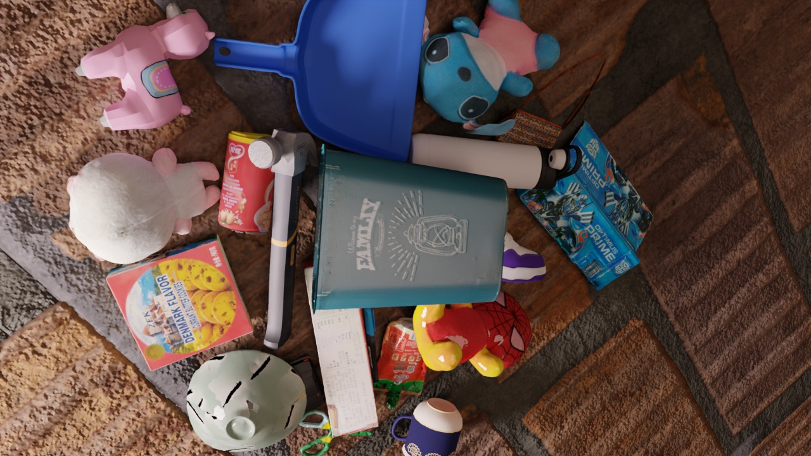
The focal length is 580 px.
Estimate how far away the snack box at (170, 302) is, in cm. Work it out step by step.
Opposite edges: (126, 323), (236, 282)
True size ≈ 15.6 cm
Size in pixels = sqrt((236 - 126)^2 + (323 - 282)^2) = 117 px
Distance = focal length * true size / size in pixels = 580 * 15.6 / 117 = 77.3 cm
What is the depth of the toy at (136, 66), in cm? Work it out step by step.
Opposite edges: (77, 74), (195, 9)
True size ≈ 15.9 cm
Size in pixels = sqrt((195 - 77)^2 + (74 - 9)^2) = 135 px
Distance = focal length * true size / size in pixels = 580 * 15.9 / 135 = 68.3 cm
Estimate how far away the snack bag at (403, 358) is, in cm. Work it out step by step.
Opposite edges: (406, 317), (393, 409)
True size ≈ 14.6 cm
Size in pixels = sqrt((406 - 393)^2 + (409 - 317)^2) = 93 px
Distance = focal length * true size / size in pixels = 580 * 14.6 / 93 = 91.1 cm
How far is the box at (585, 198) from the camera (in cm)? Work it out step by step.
Opposite edges: (518, 189), (601, 288)
True size ≈ 21.0 cm
Size in pixels = sqrt((601 - 518)^2 + (288 - 189)^2) = 129 px
Distance = focal length * true size / size in pixels = 580 * 21.0 / 129 = 94.4 cm
